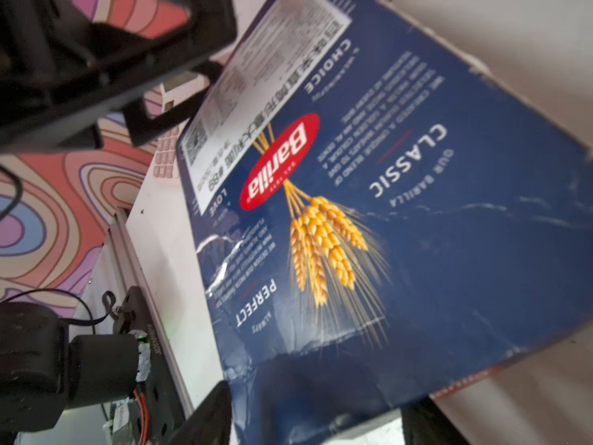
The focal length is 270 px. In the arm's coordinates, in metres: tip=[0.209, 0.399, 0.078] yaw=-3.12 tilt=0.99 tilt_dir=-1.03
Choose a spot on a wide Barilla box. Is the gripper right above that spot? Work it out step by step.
Wide Barilla box: at (416, 233)
Where the gripper would land: (315, 395)
Gap right in the picture ≈ 0.042 m
Gap up in the picture ≈ 0.046 m
Picture right, in the arm's axes = (cos(yaw), sin(yaw)) = (cos(-3.12), sin(-3.12)) = (-1.000, -0.022)
Picture up, in the arm's axes = (-sin(yaw), cos(yaw)) = (0.022, -1.000)
Move = gap right × picture right + gap up × picture up = 0.042 × (-1.000, -0.022) + 0.046 × (0.022, -1.000) = (-0.041, -0.047) m
New position = tip + move = (0.209, 0.399) + (-0.041, -0.047) = (0.168, 0.352) m
Length of the move = √((-0.041)² + (-0.047)²) = 0.062 m
Lined up (within 0.02 m)? 0.062 ≥ 0.02, so no
